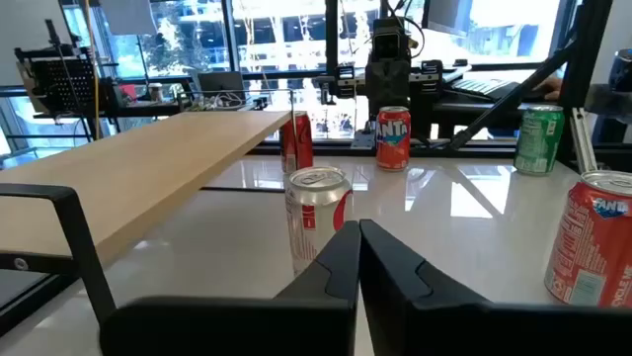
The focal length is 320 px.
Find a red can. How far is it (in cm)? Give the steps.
Pixel: (297, 153)
Endpoints: (281, 143), (311, 140)
Apparent span = sqrt((311 - 281)^2 + (143 - 140)^2) = 30 px
True span ≈ 5.3 cm
Depth = focal length * true span / apparent span = 320 * 5.3 / 30 = 56.5 cm
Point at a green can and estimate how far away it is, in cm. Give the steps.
Pixel: (543, 118)
Endpoints: (532, 174), (546, 104)
Apparent span = sqrt((546 - 532)^2 + (174 - 104)^2) = 71 px
True span ≈ 12.5 cm
Depth = focal length * true span / apparent span = 320 * 12.5 / 71 = 56.3 cm
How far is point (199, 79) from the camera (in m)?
2.285
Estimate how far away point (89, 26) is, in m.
2.856
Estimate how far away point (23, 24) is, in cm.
248.0
